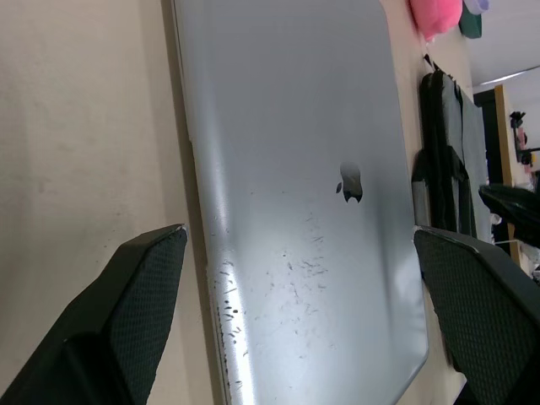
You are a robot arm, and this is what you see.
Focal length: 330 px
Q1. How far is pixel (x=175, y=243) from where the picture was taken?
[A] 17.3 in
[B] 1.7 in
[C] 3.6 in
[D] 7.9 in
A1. C

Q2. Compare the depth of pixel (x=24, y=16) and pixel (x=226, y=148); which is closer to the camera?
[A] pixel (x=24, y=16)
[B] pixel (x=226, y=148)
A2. A

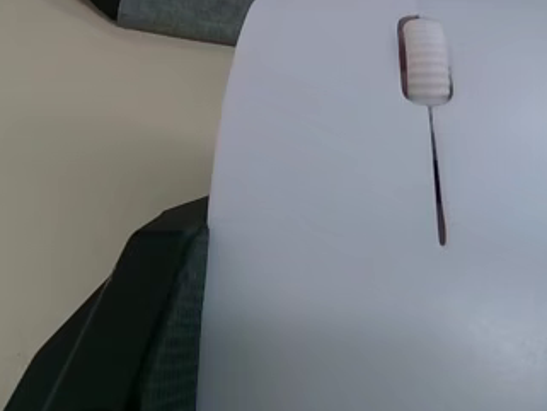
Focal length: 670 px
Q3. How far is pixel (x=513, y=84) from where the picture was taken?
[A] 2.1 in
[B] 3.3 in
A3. B

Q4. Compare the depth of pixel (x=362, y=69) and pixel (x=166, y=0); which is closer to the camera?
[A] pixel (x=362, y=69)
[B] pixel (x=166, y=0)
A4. A

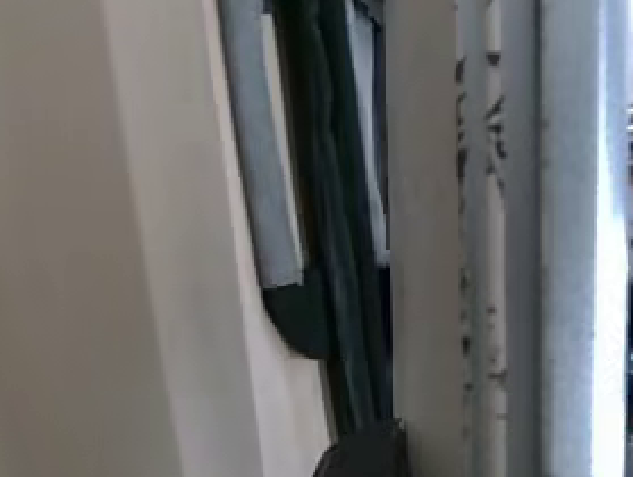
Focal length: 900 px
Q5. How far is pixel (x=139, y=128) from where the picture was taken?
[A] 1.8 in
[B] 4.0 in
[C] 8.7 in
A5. C

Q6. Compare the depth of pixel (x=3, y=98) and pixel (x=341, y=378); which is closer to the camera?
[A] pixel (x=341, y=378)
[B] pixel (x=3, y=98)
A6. B

